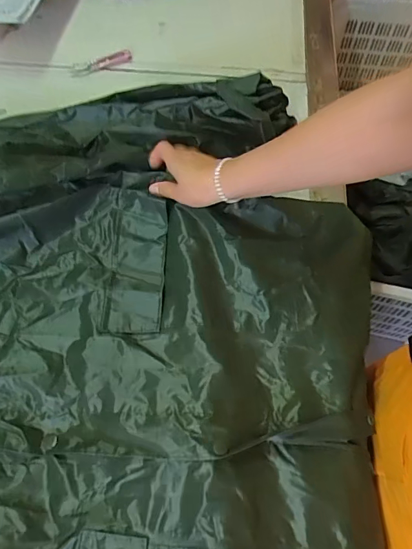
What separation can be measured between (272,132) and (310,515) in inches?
16.94

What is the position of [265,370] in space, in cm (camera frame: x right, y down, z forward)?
(6.3, 10.0, 44.1)

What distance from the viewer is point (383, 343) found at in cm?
129.0

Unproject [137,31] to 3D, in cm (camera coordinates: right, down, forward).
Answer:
(-12.1, -43.2, 74.8)

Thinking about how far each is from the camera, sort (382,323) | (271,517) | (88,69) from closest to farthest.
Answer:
(271,517) → (88,69) → (382,323)

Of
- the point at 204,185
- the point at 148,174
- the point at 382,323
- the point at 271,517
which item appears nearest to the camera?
the point at 271,517

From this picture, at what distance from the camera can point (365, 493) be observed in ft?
1.306

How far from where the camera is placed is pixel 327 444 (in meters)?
0.409

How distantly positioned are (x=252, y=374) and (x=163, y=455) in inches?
4.67

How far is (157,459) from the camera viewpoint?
1.279 feet

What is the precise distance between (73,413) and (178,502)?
5.45 inches

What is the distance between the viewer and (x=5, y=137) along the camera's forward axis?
21.52 inches

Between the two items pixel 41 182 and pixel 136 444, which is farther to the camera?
pixel 41 182

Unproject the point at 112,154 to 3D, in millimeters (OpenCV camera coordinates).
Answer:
(-127, -163, 572)

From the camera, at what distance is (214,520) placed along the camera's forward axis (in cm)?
36.1

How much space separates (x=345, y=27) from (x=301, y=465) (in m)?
1.703

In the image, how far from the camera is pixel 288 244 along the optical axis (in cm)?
50.5

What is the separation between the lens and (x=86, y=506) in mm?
391

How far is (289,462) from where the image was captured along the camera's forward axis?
401 millimetres

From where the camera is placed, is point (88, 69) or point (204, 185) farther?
point (88, 69)

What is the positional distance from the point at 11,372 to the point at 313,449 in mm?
316

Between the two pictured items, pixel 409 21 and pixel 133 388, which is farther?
pixel 409 21

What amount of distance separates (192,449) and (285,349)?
140mm
